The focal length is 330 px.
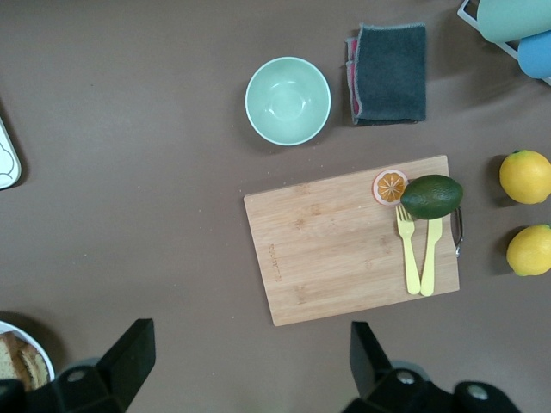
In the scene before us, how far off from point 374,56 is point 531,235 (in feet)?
1.224

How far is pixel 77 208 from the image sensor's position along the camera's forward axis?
555mm

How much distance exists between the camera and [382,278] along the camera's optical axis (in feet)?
1.862

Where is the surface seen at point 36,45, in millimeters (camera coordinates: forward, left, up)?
(502, 366, 248)

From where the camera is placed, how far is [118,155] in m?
0.537

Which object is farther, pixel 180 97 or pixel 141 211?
pixel 141 211

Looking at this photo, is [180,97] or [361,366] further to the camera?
[180,97]

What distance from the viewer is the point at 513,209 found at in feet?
1.813

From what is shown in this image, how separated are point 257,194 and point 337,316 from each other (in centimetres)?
26.2

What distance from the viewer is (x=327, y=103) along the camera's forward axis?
46.6 centimetres

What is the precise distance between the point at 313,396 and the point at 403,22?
66.2 cm

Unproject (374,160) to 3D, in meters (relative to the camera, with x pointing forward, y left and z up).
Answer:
(0.537, -0.156, 0.077)

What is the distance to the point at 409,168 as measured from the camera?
0.526 m

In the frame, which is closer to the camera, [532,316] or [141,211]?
[141,211]

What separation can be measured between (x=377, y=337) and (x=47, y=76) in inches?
27.63

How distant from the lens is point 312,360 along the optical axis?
2.015 ft

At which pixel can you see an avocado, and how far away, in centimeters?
[432,196], 47.8 centimeters

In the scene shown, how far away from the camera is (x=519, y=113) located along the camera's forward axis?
52.0cm
